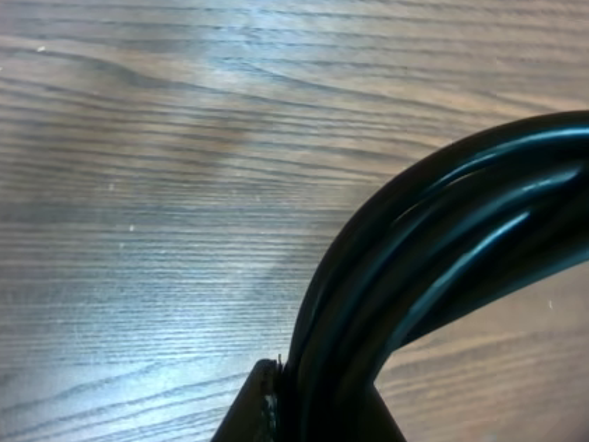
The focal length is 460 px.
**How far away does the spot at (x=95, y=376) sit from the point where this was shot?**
Roughly 25.2 centimeters from the viewpoint.

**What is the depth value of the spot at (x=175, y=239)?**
The depth is 23.9 centimeters.

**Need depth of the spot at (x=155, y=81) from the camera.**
About 21.4 centimeters from the camera.

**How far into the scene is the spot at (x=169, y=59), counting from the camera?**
That's 21.2 centimeters.

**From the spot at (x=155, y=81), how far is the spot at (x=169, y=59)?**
approx 1.2 centimeters

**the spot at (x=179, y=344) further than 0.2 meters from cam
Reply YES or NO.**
YES

